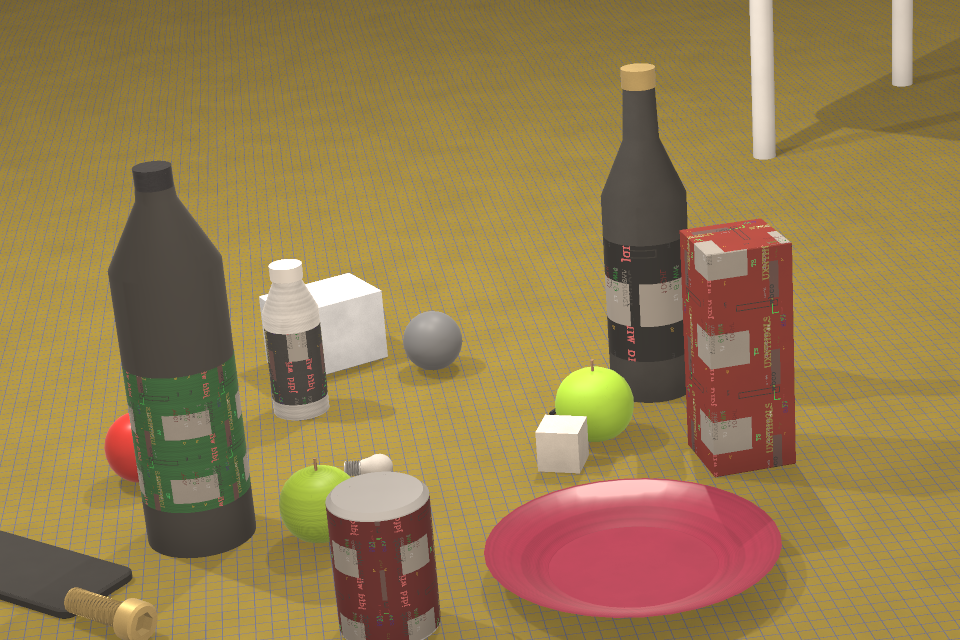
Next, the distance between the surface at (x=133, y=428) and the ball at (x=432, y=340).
39 cm
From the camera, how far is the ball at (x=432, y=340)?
186 cm
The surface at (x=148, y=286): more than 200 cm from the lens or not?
no
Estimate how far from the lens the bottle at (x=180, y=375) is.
151 cm
